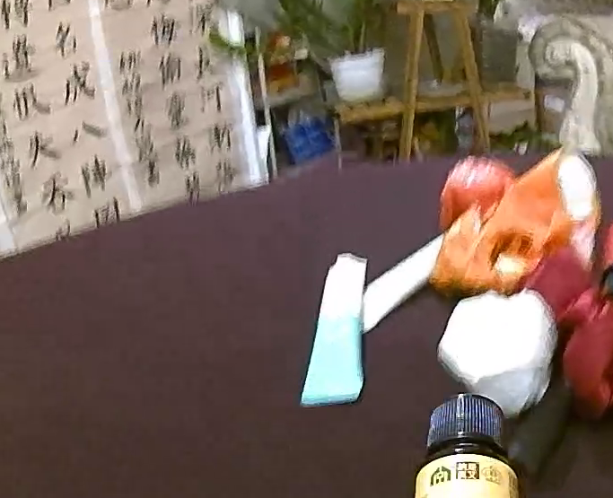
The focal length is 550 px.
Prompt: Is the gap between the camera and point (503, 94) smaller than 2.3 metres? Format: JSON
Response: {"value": true}

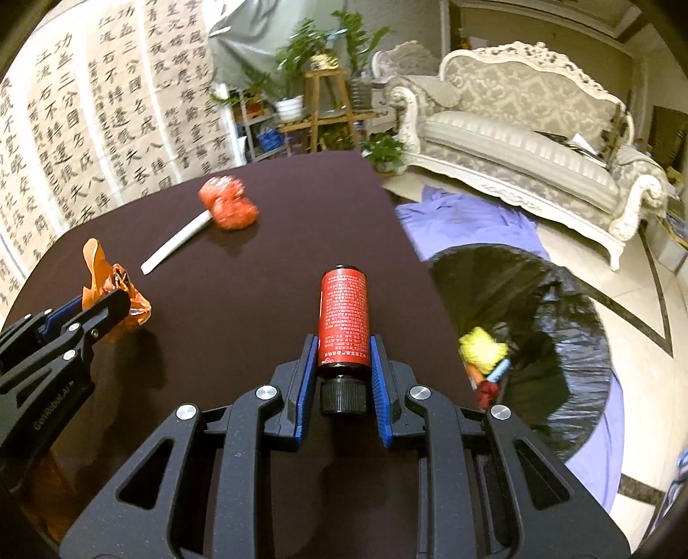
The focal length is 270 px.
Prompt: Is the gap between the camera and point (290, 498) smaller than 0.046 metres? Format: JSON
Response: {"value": false}

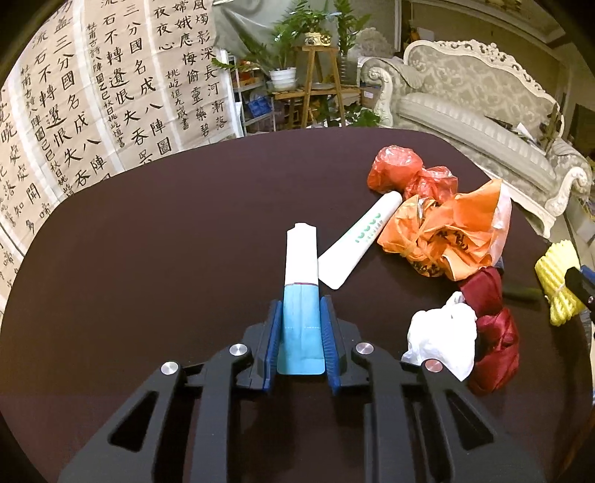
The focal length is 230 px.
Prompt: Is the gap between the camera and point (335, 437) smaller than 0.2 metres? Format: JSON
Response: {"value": true}

